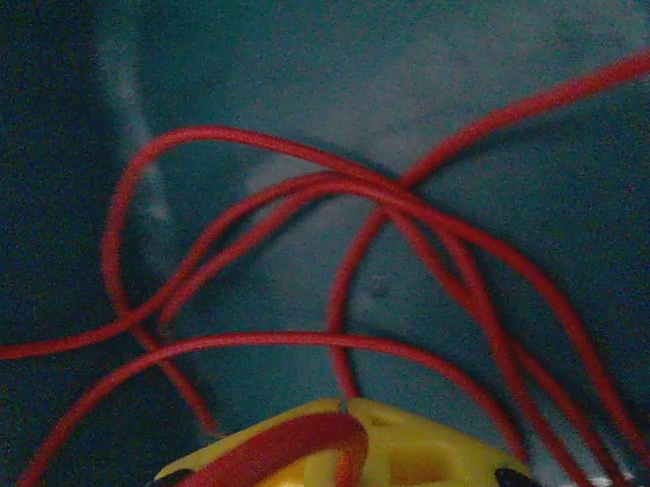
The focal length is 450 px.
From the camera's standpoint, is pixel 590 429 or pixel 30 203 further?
pixel 30 203

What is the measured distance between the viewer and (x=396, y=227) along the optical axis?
107 mm

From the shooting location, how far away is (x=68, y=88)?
0.128 metres

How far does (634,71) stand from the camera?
0.249 ft

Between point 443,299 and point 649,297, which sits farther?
point 443,299

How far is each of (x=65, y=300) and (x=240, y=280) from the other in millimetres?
46

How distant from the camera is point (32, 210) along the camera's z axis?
0.383 feet

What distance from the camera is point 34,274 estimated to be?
11.4cm

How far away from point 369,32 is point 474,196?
44mm

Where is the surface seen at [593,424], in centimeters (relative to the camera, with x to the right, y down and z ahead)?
(5.7, 3.8, 9.2)

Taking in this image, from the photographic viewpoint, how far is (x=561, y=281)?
92mm

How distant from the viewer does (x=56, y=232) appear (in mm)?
120

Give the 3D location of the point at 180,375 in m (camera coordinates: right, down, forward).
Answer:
(-0.044, 0.040, 0.138)

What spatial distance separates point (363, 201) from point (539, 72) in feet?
0.151

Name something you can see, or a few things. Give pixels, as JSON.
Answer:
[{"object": "red cable", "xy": [365, 189]}]

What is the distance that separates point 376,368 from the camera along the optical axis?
0.115 metres

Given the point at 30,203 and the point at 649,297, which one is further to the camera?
the point at 30,203
